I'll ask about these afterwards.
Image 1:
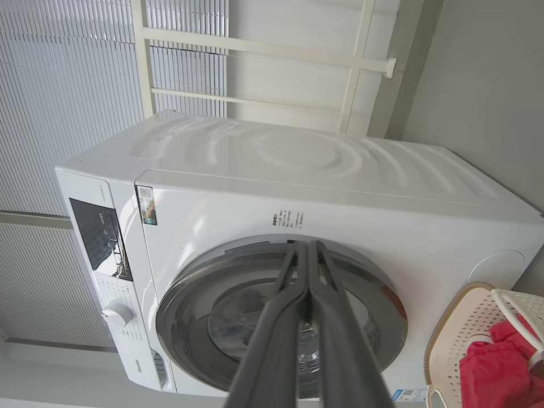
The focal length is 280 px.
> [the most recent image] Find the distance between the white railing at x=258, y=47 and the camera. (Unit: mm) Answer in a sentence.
From where the picture was taken, the white railing at x=258, y=47 is about 1177 mm away.
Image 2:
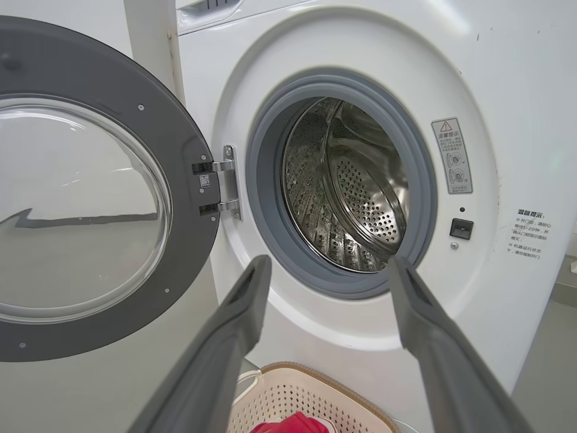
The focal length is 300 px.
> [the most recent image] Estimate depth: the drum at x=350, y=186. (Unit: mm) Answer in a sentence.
The distance from the camera to the drum at x=350, y=186 is 833 mm.
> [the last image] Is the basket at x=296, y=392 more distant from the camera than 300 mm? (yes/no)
yes
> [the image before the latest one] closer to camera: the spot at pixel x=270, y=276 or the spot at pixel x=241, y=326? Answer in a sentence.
Of the spot at pixel x=270, y=276 and the spot at pixel x=241, y=326, nearest the camera position is the spot at pixel x=270, y=276.
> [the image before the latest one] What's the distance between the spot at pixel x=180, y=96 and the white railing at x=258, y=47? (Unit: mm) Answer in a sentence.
As the crow flies, the spot at pixel x=180, y=96 to the white railing at x=258, y=47 is 475 mm.
